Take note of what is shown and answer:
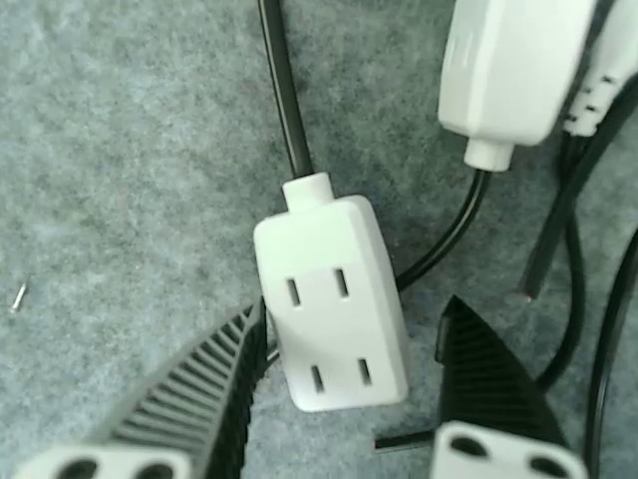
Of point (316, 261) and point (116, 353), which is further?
point (116, 353)

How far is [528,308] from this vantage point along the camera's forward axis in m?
0.12

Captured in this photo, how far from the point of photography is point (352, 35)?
101 mm

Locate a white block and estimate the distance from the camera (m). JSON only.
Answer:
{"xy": [508, 70], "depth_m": 0.083}

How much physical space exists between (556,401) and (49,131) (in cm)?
15.2

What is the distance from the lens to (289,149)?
0.331 feet

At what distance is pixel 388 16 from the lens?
10.0 cm

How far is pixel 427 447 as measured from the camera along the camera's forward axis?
5.17 inches

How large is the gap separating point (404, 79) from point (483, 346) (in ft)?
0.20

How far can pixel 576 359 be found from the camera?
12.5 cm

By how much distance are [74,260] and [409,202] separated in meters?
0.09

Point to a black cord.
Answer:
(284, 100)

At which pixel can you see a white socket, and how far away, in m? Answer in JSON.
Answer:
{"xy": [334, 330], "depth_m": 0.096}

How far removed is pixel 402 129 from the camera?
4.17 inches

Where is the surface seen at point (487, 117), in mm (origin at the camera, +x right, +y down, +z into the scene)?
(34, -22, 86)

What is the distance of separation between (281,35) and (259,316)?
0.208 ft

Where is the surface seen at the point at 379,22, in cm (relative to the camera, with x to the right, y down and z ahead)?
(1.5, -4.6, 10.0)

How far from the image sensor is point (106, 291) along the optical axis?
12.0cm
